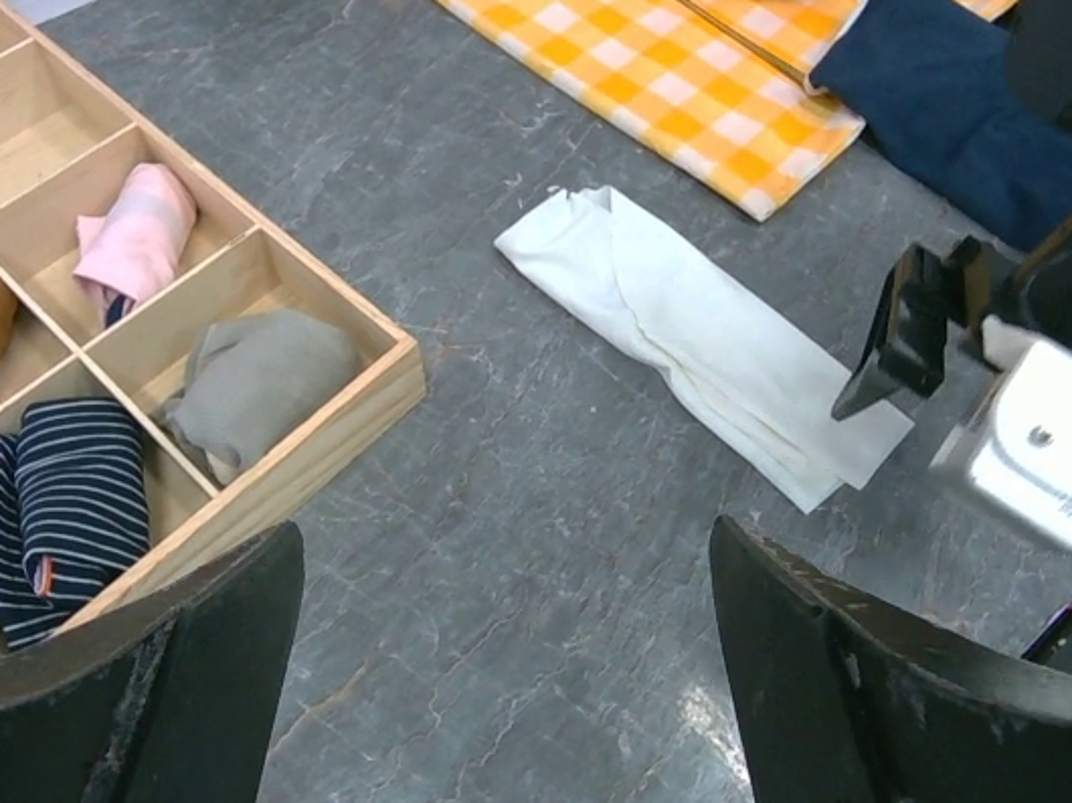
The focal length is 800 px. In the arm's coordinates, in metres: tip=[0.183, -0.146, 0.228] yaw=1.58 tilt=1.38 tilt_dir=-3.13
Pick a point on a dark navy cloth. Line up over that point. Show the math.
Dark navy cloth: at (47, 526)
Where the gripper would land: (517, 728)
Offset right in the image ≈ -0.190 m
Offset up in the image ≈ 0.069 m
Image right, in the arm's axes = (cos(yaw), sin(yaw)) = (cos(1.58), sin(1.58)) = (-0.009, 1.000)
Image up, in the arm's axes = (-sin(yaw), cos(yaw)) = (-1.000, -0.009)
Move = offset right · image right + offset up · image up = -0.190 · (-0.009, 1.000) + 0.069 · (-1.000, -0.009) = (-0.067, -0.191) m
Target = tip + move = (0.183, -0.146) + (-0.067, -0.191) = (0.116, -0.337) m
Distance to move = √((-0.067)² + (-0.191)²) = 0.202 m
Lined up before the move (within 0.02 m)? 0.202 ≥ 0.02, so no
